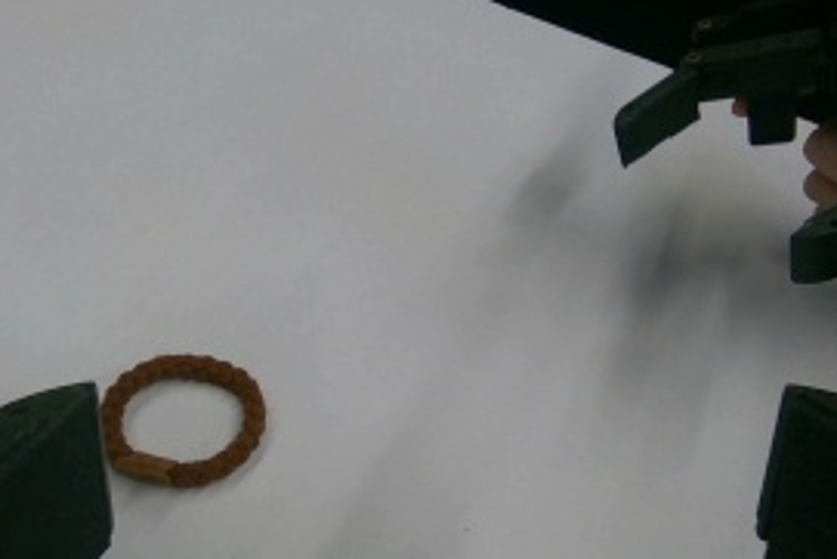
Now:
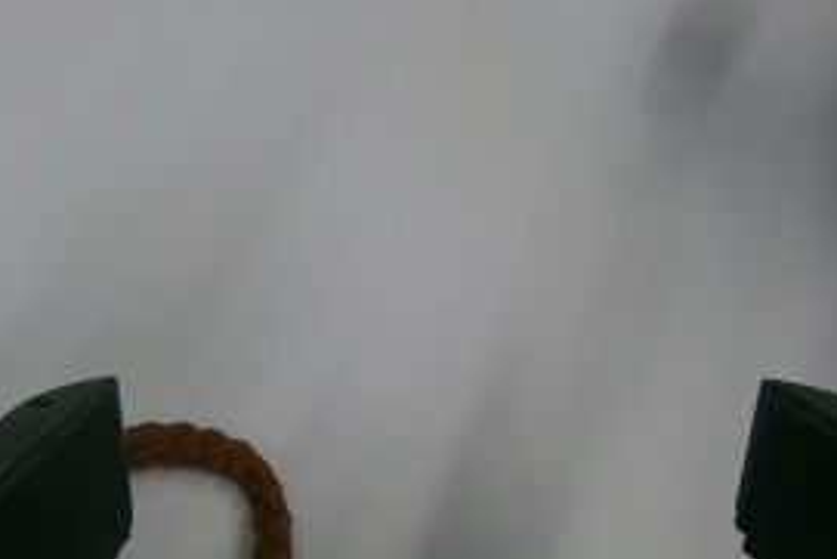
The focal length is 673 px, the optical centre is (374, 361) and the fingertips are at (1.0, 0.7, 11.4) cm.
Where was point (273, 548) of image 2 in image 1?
[254, 419]
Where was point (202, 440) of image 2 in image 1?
[217, 366]
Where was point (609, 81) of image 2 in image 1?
[486, 203]
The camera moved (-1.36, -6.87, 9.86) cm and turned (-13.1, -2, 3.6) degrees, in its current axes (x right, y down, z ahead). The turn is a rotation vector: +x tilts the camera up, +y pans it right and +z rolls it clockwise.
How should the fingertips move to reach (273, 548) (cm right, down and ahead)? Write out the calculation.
Same point in image 1: (254, 419)
Lens distortion: small
With the camera's turn undone = (254, 419) rotated by (13.1, 2, -3.6) degrees = (277, 271)
Disparity in y = 271 − 548 = -277 px
Pixels from centre = 271 − 361 = -90 px
Depth = (focal length × move down − pixels from centre × move ahead) ÷ disparity = (673 × (-6.87) − (-90) × 9.86) ÷ (-277) = (-4623.51 − (-887.4)) ÷ (-277) = -3736.11 ÷ (-277) = 13.5 cm
Right of the camera = (x − centre x) × depth ÷ focal length = (273 − 374) × 13.5 ÷ 673 = -2.0 cm
Down from the camera = (y − centre y) × depth ÷ focal length = (548 − 361) × 13.5 ÷ 673 = 3.8 cm
From the fingertips = (right, down, depth) − fingertips = (-2.0, 3.8, 13.5) − (1.0, 0.7, 11.4) = (-3.0, 3.1, 2.1) cm
Would closing now pinch that exact spot? no
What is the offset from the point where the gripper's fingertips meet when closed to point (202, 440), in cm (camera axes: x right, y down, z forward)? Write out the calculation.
Same point in image 1: (217, 366)
Lens distortion: small
With the camera's turn undone = (217, 366) rotated by (13.1, 2, -3.6) degrees = (234, 220)
Disparity in y = 220 − 440 = -220 px
Pixels from centre = 220 − 361 = -141 px
Depth = (focal length × move down − pixels from centre × move ahead) ÷ disparity = (673 × (-6.87) − (-141) × 9.86) ÷ (-220) = (-4623.51 − (-1390.26)) ÷ (-220) = -3233.25 ÷ (-220) = 14.7 cm
Right of the camera = (x − centre x) × depth ÷ focal length = (202 − 374) × 14.7 ÷ 673 = -3.8 cm
Down from the camera = (y − centre y) × depth ÷ focal length = (440 − 361) × 14.7 ÷ 673 = 1.7 cm
From the fingertips = (right, down, depth) − fingertips = (-3.8, 1.7, 14.7) − (1.0, 0.7, 11.4) = (-4.8, 1.0, 3.3) cm
Would closing now pinch that exact spot? no
